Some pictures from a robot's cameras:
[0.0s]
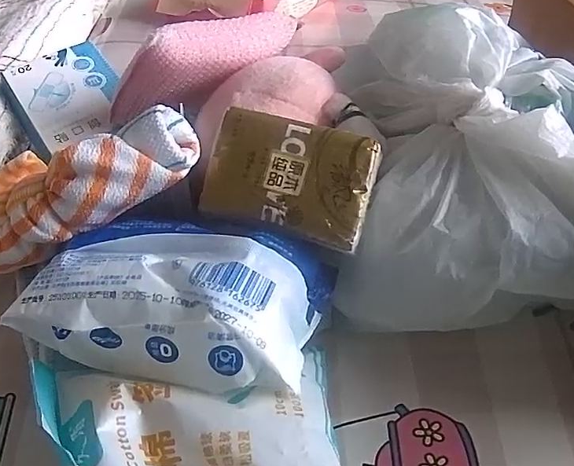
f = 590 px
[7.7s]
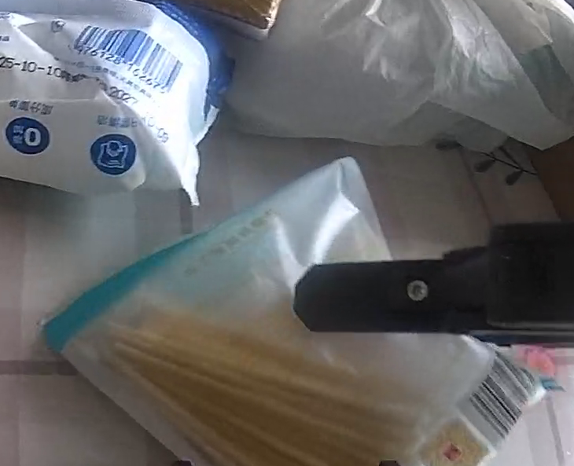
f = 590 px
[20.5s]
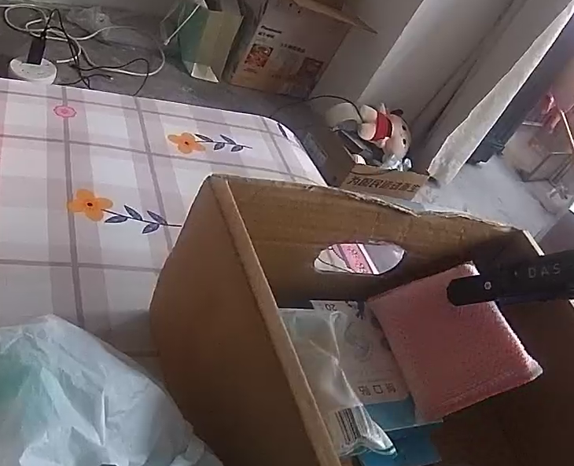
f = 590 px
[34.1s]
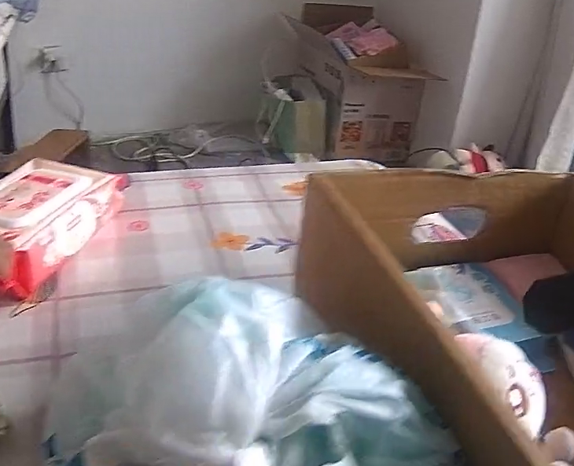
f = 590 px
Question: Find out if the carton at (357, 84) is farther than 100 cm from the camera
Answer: Yes

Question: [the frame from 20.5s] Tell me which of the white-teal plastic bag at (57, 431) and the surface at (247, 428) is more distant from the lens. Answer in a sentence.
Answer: It's the surface at (247, 428).

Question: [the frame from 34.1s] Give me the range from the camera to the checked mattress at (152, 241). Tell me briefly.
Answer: Around 55.9 cm.

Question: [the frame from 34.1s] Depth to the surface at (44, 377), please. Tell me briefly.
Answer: About 38.8 cm.

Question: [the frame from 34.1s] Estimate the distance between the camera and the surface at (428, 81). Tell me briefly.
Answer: About 185.9 cm.

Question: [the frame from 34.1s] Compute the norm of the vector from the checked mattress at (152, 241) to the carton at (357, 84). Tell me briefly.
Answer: Straight line: 138.9 cm.

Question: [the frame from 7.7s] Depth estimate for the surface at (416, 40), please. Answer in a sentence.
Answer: It's about 22.4 cm away.

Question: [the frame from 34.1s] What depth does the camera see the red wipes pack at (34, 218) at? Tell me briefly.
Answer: About 47.8 cm.

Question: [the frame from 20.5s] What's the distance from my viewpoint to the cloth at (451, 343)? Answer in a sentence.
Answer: The camera is 38.4 cm from the cloth at (451, 343).

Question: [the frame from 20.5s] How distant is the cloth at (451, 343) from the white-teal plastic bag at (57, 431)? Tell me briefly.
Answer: About 28.2 cm apart.

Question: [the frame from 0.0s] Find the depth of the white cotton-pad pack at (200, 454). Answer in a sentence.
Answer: It's roughly 21.0 cm from the lens.

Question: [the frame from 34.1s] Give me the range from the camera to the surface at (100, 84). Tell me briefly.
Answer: 192.3 cm, roughly.

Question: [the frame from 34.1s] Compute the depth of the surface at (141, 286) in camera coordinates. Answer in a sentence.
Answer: The surface at (141, 286) sits about 49.6 cm away.

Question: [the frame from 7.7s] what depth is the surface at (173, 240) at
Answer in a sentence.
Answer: It's roughly 20.6 cm from the lens.

